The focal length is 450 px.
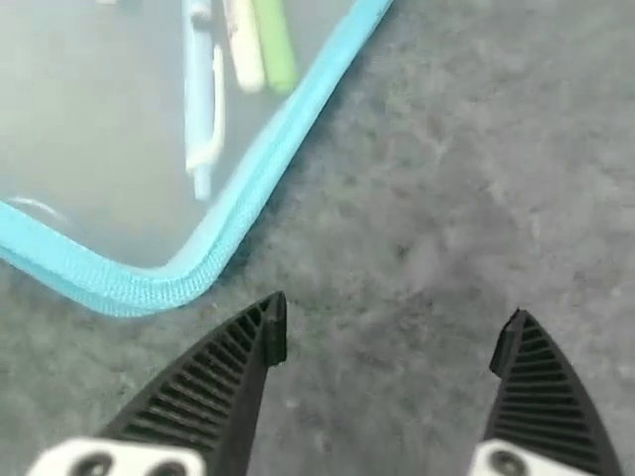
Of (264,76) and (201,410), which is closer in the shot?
(201,410)

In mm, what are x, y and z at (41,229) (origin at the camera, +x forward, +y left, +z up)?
(146, 92, 3)

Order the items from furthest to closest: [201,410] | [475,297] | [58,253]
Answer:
[475,297]
[58,253]
[201,410]

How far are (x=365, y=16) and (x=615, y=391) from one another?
0.189 meters

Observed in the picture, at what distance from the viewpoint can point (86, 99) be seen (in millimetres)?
167

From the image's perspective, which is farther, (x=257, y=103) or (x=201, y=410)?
(x=257, y=103)

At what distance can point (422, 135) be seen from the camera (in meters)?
0.196

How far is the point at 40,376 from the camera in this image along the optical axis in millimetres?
140

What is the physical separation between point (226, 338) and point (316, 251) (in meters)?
0.069

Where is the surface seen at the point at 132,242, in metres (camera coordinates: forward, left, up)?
(0.157, 0.068, -0.001)

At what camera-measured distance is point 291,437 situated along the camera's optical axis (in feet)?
0.494

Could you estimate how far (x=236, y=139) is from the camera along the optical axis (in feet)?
0.577

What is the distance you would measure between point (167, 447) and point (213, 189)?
10.8 cm

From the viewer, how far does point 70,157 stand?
16.0 cm

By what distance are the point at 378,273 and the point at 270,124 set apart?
7.3 cm

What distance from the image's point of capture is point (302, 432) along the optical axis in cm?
15.2

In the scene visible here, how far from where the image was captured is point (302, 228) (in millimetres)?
172

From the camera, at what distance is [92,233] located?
155 millimetres

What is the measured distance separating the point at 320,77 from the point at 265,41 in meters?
0.031

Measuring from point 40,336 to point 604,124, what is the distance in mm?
256

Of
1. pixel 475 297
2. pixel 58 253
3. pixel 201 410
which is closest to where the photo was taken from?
pixel 201 410

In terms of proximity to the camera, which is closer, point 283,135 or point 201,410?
point 201,410

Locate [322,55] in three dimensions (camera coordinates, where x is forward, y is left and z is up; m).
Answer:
(0.189, 0.001, 0.077)
